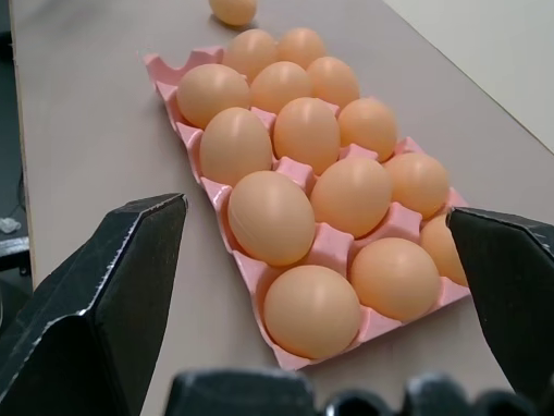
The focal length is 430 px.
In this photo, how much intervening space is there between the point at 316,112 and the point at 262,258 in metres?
0.10

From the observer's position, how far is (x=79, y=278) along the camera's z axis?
2.46 inches

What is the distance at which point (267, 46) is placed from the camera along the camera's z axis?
30.4 centimetres

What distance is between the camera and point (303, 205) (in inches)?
8.00

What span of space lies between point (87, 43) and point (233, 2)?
0.415ft

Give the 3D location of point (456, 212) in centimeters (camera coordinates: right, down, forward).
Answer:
(4.1, 0.1, 9.6)

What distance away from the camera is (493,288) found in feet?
0.27

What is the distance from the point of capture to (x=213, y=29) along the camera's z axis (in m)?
0.39

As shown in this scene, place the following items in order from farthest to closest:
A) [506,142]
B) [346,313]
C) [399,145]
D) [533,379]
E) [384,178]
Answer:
[506,142]
[399,145]
[384,178]
[346,313]
[533,379]

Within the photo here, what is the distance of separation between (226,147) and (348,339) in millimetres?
111

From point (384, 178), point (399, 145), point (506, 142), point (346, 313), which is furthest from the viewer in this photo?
point (506, 142)

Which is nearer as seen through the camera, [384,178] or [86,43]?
[384,178]

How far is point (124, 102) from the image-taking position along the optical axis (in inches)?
11.82

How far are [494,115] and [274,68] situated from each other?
0.701ft

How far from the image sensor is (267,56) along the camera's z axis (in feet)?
0.99

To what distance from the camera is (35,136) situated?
26.6cm

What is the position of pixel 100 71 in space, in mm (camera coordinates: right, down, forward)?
(-132, -103, 320)

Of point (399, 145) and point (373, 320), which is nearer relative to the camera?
point (373, 320)

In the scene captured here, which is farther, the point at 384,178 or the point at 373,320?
the point at 384,178

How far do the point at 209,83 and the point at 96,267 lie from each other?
20.7cm

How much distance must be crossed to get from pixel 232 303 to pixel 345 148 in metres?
0.11

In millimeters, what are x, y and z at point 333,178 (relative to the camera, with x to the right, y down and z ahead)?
(30, -16, 222)

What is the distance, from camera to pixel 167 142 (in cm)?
28.2
